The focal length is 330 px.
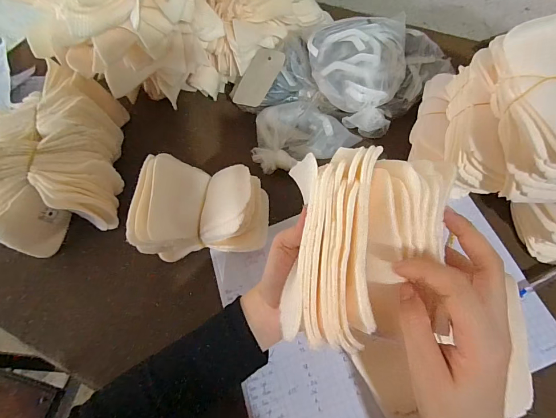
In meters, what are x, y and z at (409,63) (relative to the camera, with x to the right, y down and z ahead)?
(0.202, -0.221, 0.469)

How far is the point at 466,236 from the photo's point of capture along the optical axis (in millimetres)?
213

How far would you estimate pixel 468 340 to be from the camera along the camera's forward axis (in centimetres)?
19.3

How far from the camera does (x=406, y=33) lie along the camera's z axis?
487 mm

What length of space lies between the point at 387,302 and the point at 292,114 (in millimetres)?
302

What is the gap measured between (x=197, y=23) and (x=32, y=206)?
30.0 centimetres

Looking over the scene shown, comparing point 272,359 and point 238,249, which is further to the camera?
point 238,249

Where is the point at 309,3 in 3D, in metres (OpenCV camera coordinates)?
(0.056, -0.352, 0.532)

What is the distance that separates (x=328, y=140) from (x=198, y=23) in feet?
0.777

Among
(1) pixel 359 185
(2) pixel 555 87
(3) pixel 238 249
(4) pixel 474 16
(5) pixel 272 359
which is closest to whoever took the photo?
(1) pixel 359 185

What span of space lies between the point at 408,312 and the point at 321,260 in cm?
6.6

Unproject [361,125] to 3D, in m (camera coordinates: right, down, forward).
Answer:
(0.119, -0.119, 0.446)

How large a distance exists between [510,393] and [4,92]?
0.758 meters

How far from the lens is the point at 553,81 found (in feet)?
0.831

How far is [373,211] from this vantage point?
23.2cm

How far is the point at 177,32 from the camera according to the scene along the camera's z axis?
44.8 centimetres

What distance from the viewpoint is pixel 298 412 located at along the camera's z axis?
35.1 centimetres

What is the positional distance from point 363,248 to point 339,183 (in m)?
0.047

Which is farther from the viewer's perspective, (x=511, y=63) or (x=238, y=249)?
(x=238, y=249)

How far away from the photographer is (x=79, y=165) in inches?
15.90

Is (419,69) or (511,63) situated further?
(419,69)

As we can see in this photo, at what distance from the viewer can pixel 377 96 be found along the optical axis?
1.440 ft

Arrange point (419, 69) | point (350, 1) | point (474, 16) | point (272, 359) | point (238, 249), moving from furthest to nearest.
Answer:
point (350, 1)
point (474, 16)
point (419, 69)
point (238, 249)
point (272, 359)
